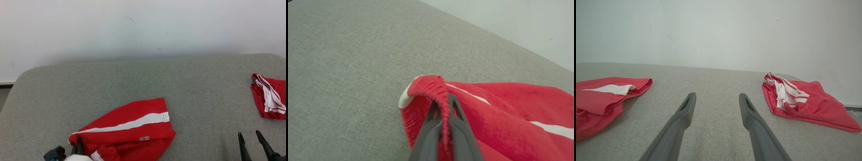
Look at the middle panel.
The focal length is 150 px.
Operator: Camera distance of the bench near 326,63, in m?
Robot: 0.155
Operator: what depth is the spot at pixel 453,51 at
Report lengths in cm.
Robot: 21.5
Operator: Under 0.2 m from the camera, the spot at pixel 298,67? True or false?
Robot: true
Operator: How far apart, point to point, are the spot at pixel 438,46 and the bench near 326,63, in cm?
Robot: 13.8
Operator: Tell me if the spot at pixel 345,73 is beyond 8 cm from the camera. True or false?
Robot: true
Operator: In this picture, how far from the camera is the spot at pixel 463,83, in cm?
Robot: 16.3
